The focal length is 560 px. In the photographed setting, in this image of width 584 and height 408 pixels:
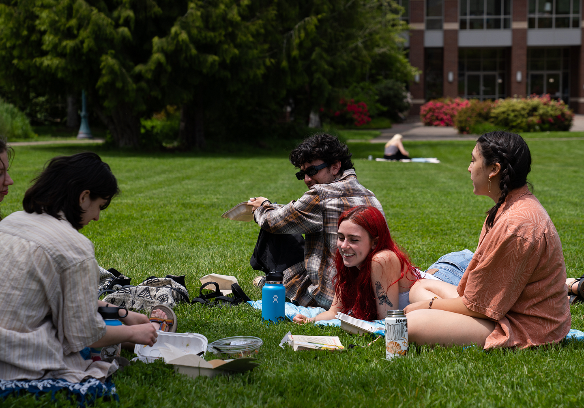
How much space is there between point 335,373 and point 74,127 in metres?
38.2

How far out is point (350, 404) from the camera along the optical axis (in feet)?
9.30

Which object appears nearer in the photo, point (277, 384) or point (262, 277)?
point (277, 384)

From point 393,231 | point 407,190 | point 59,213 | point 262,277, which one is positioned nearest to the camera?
point 59,213

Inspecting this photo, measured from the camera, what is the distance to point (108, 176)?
8.80ft

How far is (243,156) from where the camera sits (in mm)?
21812

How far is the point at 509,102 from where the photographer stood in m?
29.3

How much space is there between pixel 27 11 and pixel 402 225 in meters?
16.8

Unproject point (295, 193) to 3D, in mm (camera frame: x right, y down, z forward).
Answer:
(82, -229, 11852)

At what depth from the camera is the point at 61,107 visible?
40.0 m

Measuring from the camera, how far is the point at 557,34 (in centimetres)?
4288

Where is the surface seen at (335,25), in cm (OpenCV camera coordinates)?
(194, -801, 2491)

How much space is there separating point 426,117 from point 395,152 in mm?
20394

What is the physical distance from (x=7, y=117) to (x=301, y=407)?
27.9m

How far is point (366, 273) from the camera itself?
390 centimetres

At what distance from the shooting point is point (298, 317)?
4270mm

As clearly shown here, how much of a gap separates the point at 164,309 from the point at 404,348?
1.60 m

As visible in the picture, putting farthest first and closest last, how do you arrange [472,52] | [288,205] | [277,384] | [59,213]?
[472,52]
[288,205]
[277,384]
[59,213]

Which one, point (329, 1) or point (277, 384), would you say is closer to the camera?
point (277, 384)

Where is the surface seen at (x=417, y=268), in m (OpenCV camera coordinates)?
(0.97, 0.50, 4.31)

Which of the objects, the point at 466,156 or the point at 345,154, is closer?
the point at 345,154

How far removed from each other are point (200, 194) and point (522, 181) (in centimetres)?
930

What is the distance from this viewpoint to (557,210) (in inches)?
397
